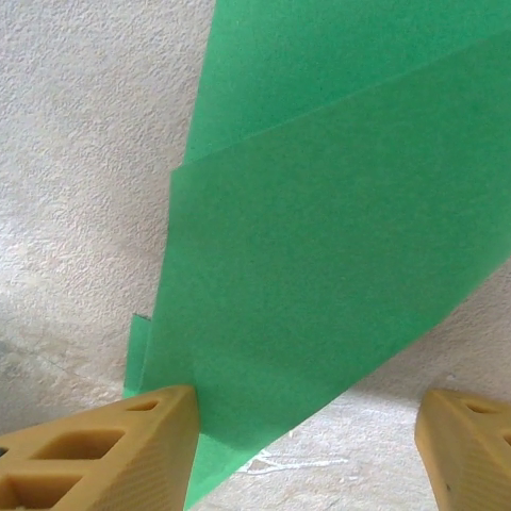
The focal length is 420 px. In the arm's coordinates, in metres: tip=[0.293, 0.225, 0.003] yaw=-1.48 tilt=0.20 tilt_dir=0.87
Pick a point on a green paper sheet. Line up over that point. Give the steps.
Green paper sheet: pixel (327, 238)
Going straight down, the gripper lands at: (314, 404)
Error right in the image ~ 0.004 m
Error up in the image ~ 0.040 m
Image right, in the arm's axes = (cos(yaw), sin(yaw)) = (cos(-1.48), sin(-1.48)) = (0.091, -0.996)
Image up, in the arm's axes = (-sin(yaw), cos(yaw)) = (0.996, 0.091)
Move = error right * image right + error up * image up = 0.004 * (0.091, -0.996) + 0.040 * (0.996, 0.091) = (0.040, 0.000) m
Goal = tip + move = (0.293, 0.225) + (0.040, 0.000) = (0.333, 0.225) m
Distance to move = sqrt(0.040**2 + 0.000**2) = 0.040 m
Lined up before moving (within 0.02 m)? 0.040 >= 0.02, so no
